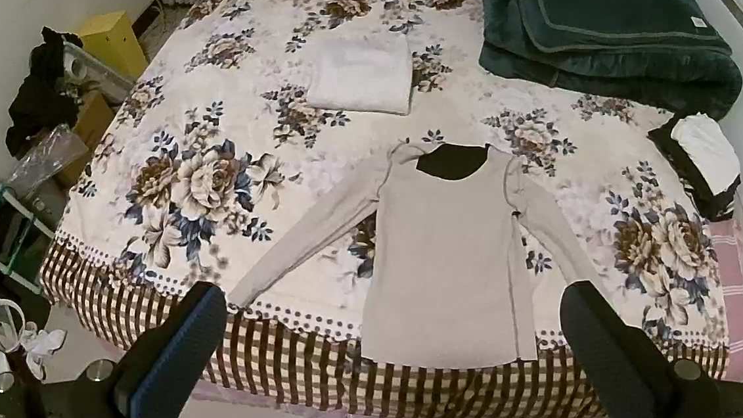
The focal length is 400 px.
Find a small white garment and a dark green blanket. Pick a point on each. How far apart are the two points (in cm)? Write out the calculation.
Small white garment: at (358, 73), depth ≈ 95.5 cm
Dark green blanket: at (585, 14), depth ≈ 88.4 cm
Difference in the image plane ≈ 59.6 cm
Depth difference = 95.5 − 88.4 = 7.1 cm
Distance = √(difference in the image plane² + depth difference²) = √(59.6² + 7.1²) = 60.0 cm
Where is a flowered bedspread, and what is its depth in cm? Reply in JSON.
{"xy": [216, 154], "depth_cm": 87.3}
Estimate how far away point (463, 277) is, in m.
0.71
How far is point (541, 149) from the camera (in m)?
0.91
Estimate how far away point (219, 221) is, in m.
0.77
